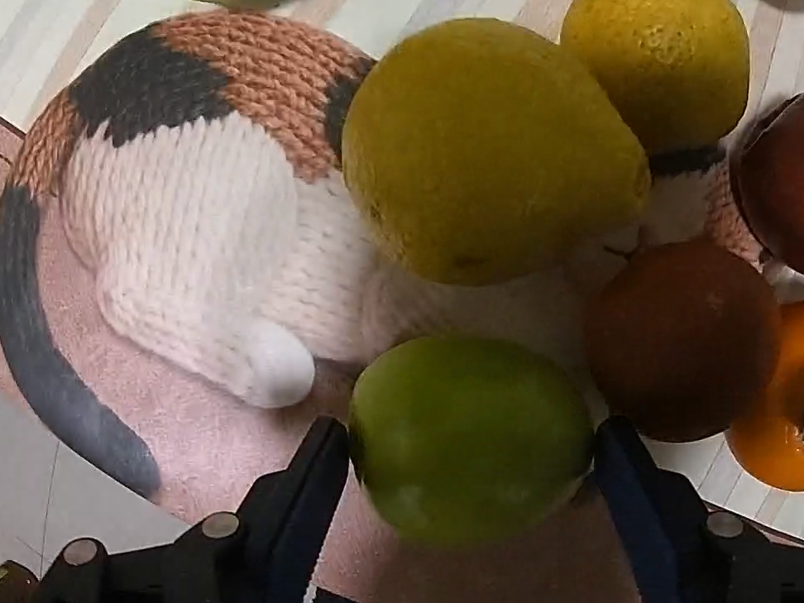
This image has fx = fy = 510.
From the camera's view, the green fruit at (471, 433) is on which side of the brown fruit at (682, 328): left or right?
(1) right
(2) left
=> (2) left
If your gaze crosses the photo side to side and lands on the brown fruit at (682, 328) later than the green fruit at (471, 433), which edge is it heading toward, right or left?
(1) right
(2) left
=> (1) right
